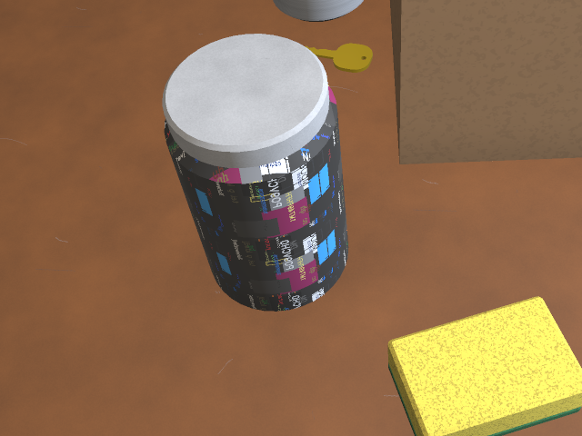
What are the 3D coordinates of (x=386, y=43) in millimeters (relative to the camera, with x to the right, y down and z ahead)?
(73, -133, 576)

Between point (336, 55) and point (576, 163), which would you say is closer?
point (576, 163)

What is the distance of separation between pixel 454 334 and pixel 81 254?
242 millimetres

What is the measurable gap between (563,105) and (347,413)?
22.3 cm

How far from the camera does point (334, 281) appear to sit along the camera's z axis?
444 mm

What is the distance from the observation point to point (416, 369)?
1.257 feet

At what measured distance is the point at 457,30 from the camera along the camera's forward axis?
0.412 metres

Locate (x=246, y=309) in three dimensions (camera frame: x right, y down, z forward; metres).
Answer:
(-0.026, 0.054, 0.450)

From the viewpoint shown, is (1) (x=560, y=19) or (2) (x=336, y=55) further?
(2) (x=336, y=55)

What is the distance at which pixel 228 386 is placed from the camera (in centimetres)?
42.1

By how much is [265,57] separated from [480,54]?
13.3cm

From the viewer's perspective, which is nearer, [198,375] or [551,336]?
[551,336]

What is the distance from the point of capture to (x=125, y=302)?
1.515 ft

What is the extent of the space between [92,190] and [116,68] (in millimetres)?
122

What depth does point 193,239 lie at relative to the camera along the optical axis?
48.5 cm

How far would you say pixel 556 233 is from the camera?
18.03 inches

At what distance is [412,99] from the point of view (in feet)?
1.493
